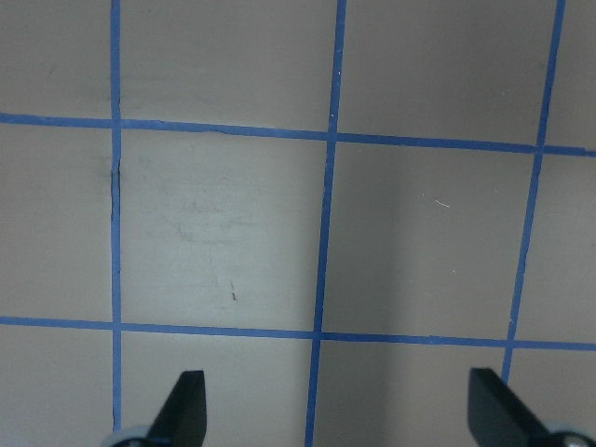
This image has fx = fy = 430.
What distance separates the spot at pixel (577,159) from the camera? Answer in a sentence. Along the camera's viewing axis, the spot at pixel (577,159) is 50.1 cm out.
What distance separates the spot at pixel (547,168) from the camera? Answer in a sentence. Along the camera's viewing axis, the spot at pixel (547,168) is 50.1 cm out.
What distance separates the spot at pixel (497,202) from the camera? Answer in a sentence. Along the camera's viewing axis, the spot at pixel (497,202) is 50.6 cm out.
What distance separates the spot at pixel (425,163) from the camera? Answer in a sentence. Along the camera's viewing axis, the spot at pixel (425,163) is 49.6 cm out.
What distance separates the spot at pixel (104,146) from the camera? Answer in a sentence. Along the camera's viewing axis, the spot at pixel (104,146) is 48.2 cm out.
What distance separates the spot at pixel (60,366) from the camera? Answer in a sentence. Along the camera's viewing axis, the spot at pixel (60,366) is 52.3 cm out.
